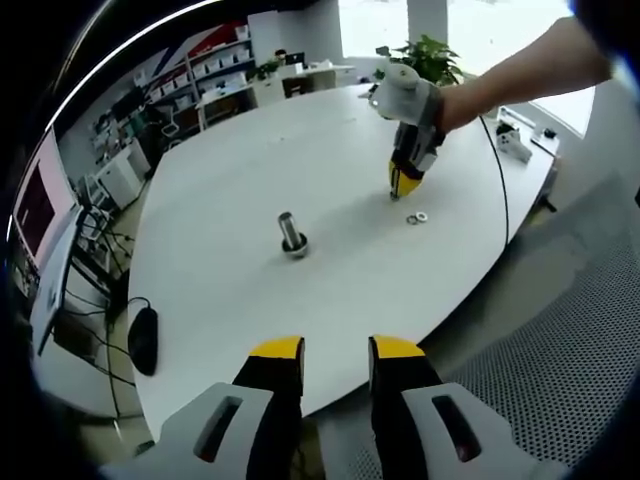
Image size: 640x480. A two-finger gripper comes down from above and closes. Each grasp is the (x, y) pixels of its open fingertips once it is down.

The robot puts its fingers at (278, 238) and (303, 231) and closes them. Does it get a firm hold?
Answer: Yes

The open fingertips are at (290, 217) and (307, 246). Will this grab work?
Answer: Yes

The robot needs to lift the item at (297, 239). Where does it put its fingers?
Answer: [[276, 240], [306, 229]]

